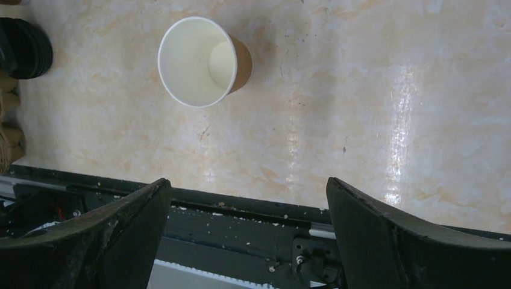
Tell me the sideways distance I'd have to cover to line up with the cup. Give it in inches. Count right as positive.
-2.4
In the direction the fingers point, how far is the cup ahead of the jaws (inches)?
8.9
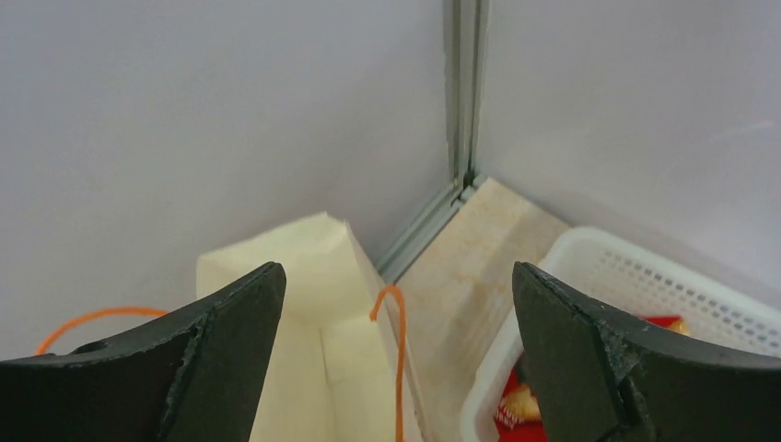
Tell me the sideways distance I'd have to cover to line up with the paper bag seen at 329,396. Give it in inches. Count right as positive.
-3.3
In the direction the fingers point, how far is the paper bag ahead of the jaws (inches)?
2.7
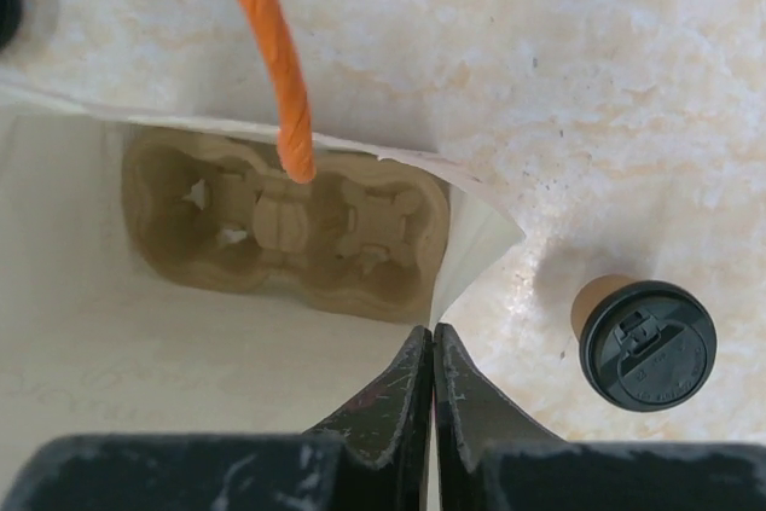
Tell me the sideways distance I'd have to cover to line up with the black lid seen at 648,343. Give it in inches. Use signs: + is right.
5.3
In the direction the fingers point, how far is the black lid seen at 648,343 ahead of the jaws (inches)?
3.7
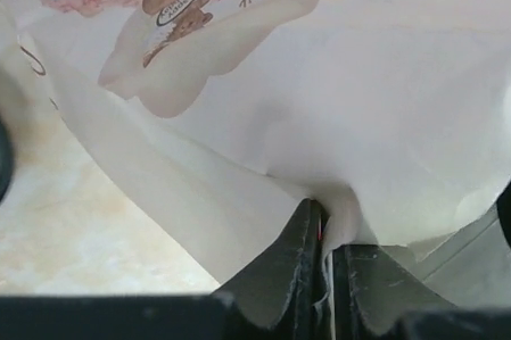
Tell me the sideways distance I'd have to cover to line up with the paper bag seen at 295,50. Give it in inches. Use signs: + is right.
-0.3
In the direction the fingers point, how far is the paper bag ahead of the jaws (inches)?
0.8
